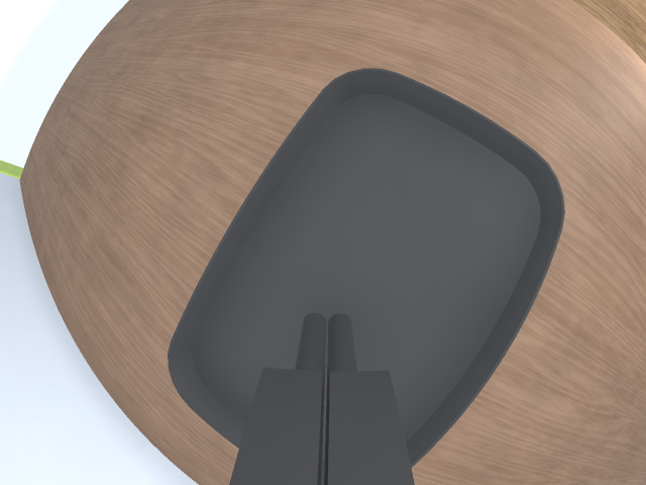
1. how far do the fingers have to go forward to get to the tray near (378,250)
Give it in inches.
1
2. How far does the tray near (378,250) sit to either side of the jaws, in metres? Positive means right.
0.03
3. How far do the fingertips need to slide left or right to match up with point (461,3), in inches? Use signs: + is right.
6
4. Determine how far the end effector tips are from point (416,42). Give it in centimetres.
23
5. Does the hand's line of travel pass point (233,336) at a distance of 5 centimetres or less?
No.
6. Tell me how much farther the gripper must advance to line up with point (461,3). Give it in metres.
0.12
